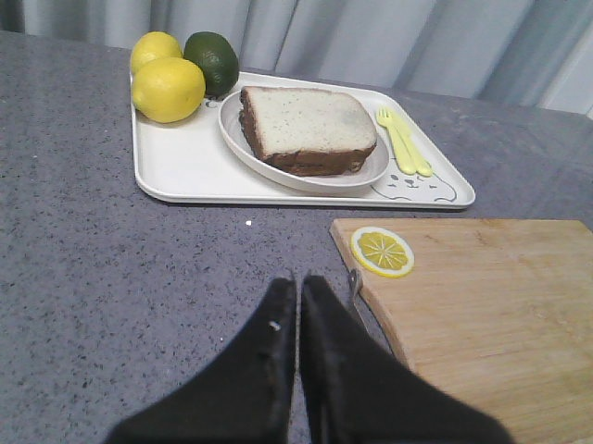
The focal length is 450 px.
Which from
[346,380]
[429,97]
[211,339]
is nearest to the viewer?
[346,380]

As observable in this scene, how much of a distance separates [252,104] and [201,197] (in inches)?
5.04

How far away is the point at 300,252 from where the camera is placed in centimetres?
39.4

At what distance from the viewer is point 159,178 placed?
414mm

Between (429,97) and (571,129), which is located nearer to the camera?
(429,97)

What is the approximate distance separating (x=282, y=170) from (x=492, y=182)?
309mm

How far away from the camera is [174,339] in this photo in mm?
299

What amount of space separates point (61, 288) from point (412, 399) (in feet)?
0.976

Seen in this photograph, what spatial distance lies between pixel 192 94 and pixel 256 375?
435 millimetres

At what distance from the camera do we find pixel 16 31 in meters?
0.592

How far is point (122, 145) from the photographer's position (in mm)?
442

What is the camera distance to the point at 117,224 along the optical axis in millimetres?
363

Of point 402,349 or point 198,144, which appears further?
point 198,144

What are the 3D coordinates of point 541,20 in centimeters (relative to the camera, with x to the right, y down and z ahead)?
(42.4, -31.4, 79.5)

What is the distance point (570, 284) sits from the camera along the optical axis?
43.5 cm

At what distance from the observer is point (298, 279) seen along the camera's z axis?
0.368m

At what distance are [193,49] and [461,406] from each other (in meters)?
0.526

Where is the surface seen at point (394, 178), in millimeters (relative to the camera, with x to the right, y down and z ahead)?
(113, -27, 531)

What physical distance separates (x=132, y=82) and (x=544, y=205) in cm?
51.3

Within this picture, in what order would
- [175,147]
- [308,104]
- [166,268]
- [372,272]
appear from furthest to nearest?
[308,104]
[175,147]
[372,272]
[166,268]

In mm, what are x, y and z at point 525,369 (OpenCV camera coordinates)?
(168, 124, 336)

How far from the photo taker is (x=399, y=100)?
73.6cm

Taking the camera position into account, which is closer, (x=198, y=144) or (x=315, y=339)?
(x=315, y=339)
